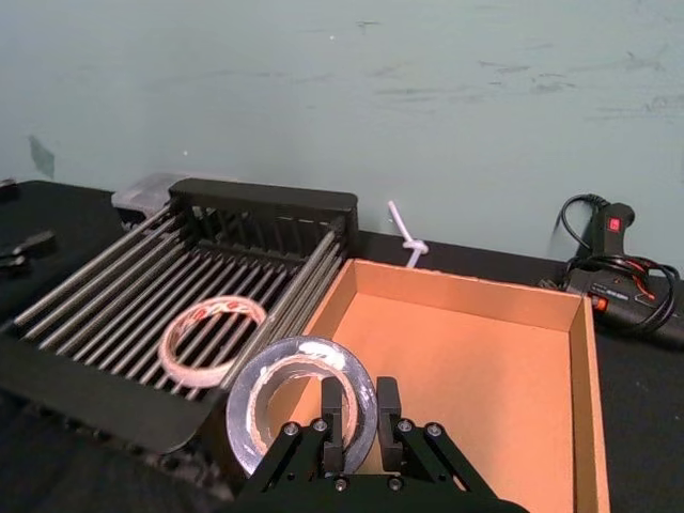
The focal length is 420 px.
depth to the silver tape located at column 301, row 399 = 32.6 centimetres.
the surface at column 79, row 141 depth estimate = 65.3 centimetres.
the surface at column 548, row 30 camera distance = 33.4 centimetres.
